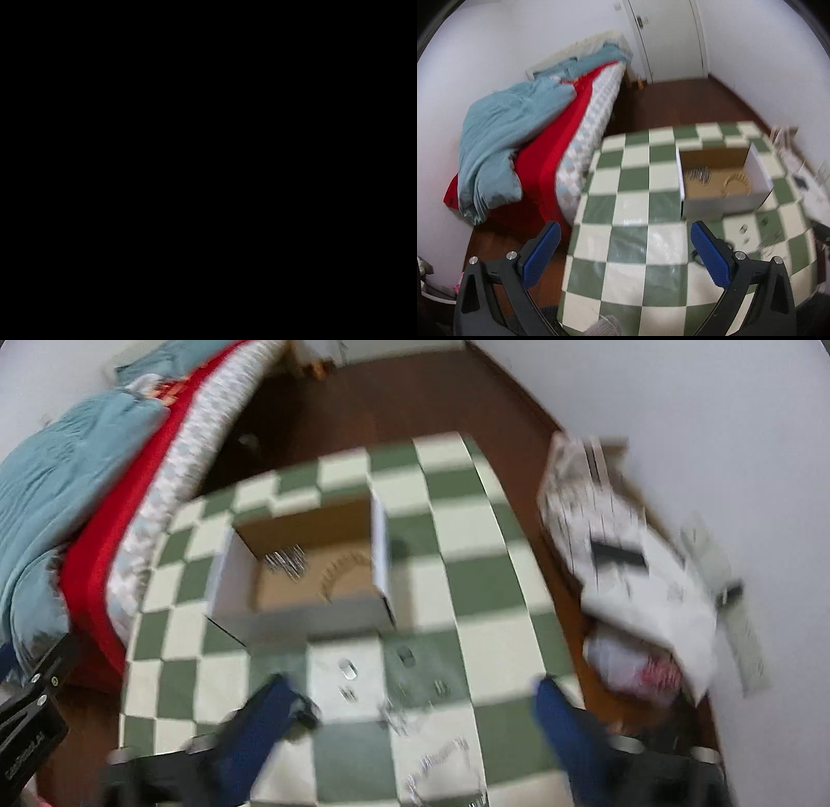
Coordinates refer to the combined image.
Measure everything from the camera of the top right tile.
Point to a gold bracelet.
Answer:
[737, 182]

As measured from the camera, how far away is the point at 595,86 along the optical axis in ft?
2.977

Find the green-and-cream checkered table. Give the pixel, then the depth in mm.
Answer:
[636, 196], 345 mm

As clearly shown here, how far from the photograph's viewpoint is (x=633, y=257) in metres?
0.259

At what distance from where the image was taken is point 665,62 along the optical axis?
1.707m

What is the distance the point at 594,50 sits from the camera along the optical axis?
1.552m

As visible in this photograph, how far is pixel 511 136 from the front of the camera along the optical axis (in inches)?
19.33

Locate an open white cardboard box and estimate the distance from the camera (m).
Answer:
(724,206), 0.236 m

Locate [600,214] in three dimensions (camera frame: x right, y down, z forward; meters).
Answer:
(-0.052, 0.086, 0.339)

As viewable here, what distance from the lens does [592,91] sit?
33.73 inches

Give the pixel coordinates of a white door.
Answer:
(672, 39)

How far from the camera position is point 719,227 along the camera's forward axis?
247 millimetres

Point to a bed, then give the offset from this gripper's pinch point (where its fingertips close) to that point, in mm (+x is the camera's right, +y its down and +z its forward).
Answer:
[533,134], offset (-380, -204, 435)

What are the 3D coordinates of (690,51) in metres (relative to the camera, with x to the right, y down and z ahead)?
(0.873, -1.670, 1.513)

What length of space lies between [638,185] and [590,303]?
273 millimetres

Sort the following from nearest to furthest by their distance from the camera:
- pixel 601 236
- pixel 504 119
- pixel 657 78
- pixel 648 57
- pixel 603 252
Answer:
pixel 603 252, pixel 601 236, pixel 504 119, pixel 648 57, pixel 657 78

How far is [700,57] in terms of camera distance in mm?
1553

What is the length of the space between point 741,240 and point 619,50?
210.4cm

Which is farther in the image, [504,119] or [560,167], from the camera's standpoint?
[504,119]

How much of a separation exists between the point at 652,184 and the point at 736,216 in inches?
7.86

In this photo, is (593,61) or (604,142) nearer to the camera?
(604,142)

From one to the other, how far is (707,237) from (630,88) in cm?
233.3
